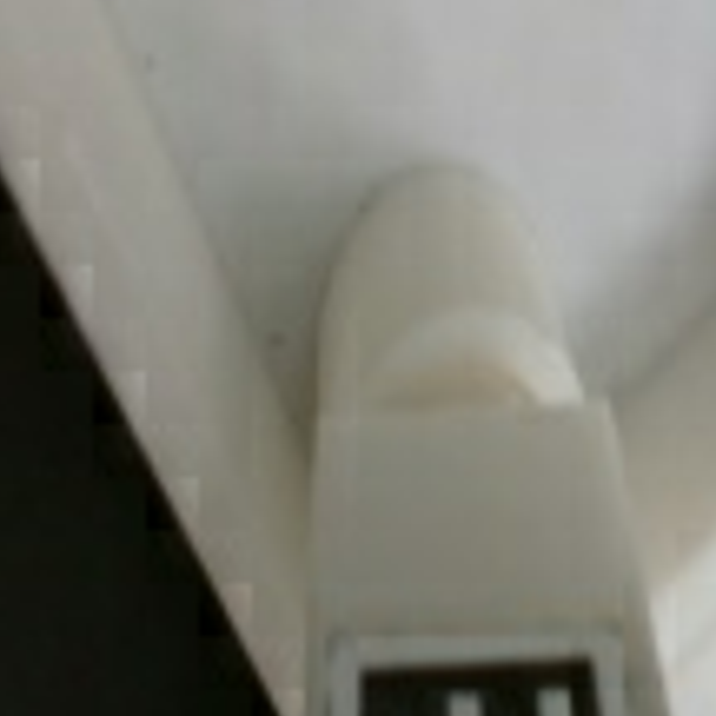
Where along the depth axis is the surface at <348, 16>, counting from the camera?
Around 13.2 cm.
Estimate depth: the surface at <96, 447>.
About 14.4 cm.
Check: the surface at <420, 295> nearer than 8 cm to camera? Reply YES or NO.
NO
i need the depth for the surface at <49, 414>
I'd estimate 14.3 cm.
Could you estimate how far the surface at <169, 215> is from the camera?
Around 12.6 cm.
